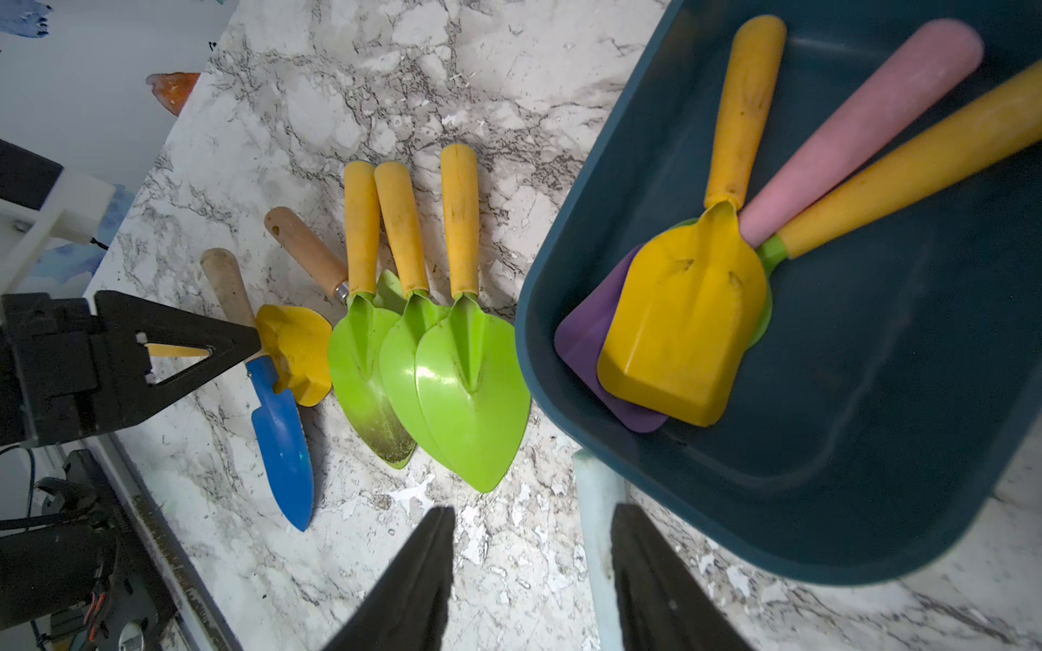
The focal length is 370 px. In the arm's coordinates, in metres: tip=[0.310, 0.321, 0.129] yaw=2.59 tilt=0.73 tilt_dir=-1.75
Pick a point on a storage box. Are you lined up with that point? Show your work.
Storage box: pixel (846, 507)
Going straight down, the gripper lands at: (586, 469)
Gap right in the image ≈ 0.104 m
Gap up in the image ≈ -0.005 m
Image right, in the arm's axes = (cos(yaw), sin(yaw)) = (cos(2.59), sin(2.59)) = (-0.852, 0.524)
Image up, in the arm's axes = (-sin(yaw), cos(yaw)) = (-0.524, -0.852)
Move = gap right × image right + gap up × image up = 0.104 × (-0.852, 0.524) + (-0.005) × (-0.524, -0.852) = (-0.086, 0.059) m
Goal = tip + move = (0.310, 0.321) + (-0.086, 0.059) = (0.224, 0.380) m
Distance to move = √((-0.086)² + 0.059²) = 0.104 m
Lined up (within 0.02 m)? 0.104 ≥ 0.02, so no
